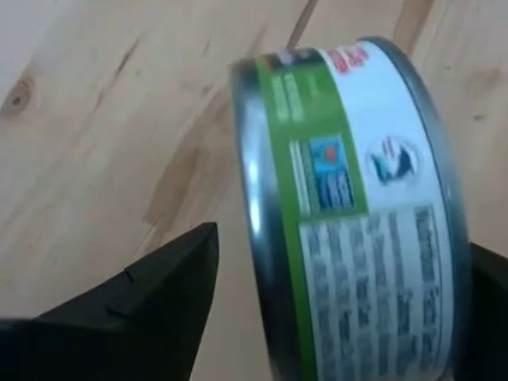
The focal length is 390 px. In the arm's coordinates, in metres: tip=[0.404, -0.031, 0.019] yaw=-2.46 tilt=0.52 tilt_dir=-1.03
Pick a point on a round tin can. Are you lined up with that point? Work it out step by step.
Round tin can: at (357, 219)
Where the gripper would land: (317, 236)
Gap right in the picture ≈ 0.000 m
Gap up in the picture ≈ 0.004 m
Picture right, in the arm's axes = (cos(yaw), sin(yaw)) = (cos(-2.46), sin(-2.46)) = (-0.777, -0.630)
Picture up, in the arm's axes = (-sin(yaw), cos(yaw)) = (0.630, -0.777)
Move = gap right × picture right + gap up × picture up = 0.000 × (-0.777, -0.630) + 0.004 × (0.630, -0.777) = (0.003, -0.003) m
New position = tip + move = (0.404, -0.031) + (0.003, -0.003) = (0.407, -0.034) m
Length of the move = √(0.003² + (-0.003)²) = 0.004 m
Lined up (within 0.02 m)? 0.004 < 0.02, so yes
